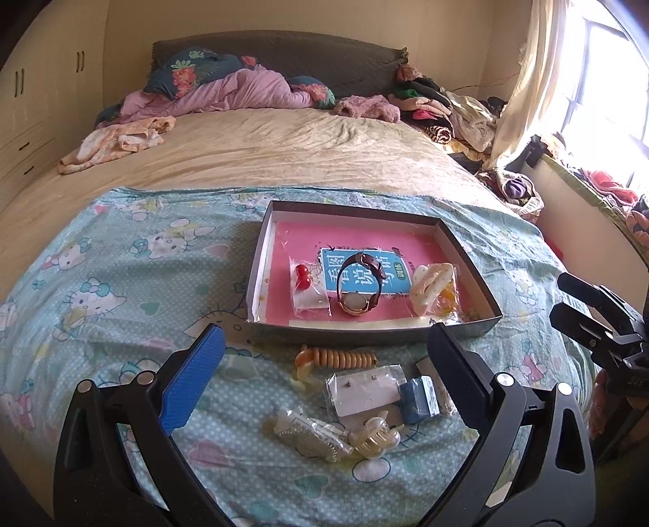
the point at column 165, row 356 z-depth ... 0.19 metres
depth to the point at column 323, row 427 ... 0.18 metres
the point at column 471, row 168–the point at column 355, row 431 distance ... 1.91 metres
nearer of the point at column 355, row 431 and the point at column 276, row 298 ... the point at column 355, row 431
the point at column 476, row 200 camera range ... 0.64 metres
